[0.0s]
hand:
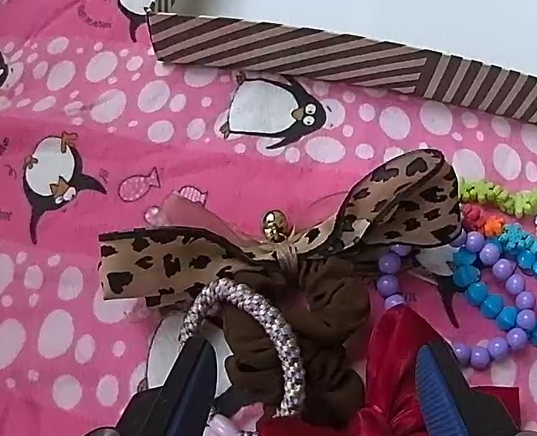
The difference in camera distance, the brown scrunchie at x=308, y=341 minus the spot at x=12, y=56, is -10 cm.
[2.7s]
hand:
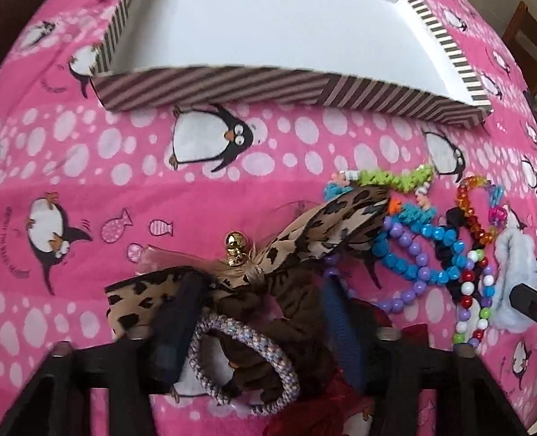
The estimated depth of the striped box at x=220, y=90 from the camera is 15 cm.
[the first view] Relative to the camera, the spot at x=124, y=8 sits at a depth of 28 cm.
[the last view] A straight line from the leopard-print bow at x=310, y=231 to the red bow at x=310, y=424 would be 9 cm long.
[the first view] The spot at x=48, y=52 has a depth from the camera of 26 cm.
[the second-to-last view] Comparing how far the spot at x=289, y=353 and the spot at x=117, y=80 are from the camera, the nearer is the spot at x=289, y=353.
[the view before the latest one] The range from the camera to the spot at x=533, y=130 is 24 cm.
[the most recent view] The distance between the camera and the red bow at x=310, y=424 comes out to 11 cm.
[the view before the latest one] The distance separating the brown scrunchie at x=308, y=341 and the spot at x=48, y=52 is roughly 23 cm.
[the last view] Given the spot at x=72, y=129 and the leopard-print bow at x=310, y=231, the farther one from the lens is the spot at x=72, y=129.
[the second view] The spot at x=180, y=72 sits 13 cm from the camera.
